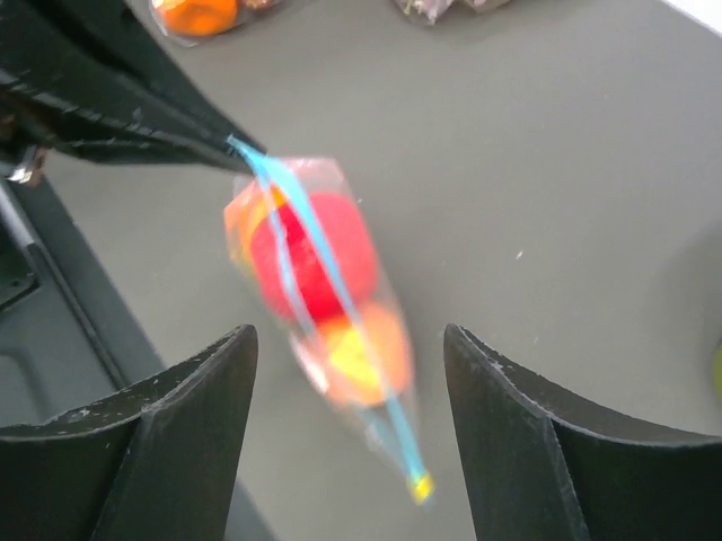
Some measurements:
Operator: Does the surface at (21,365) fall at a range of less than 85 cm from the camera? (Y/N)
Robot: Y
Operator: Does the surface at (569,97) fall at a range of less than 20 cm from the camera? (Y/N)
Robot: N
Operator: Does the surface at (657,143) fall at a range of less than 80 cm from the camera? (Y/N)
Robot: Y
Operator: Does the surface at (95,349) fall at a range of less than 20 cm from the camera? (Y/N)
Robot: N
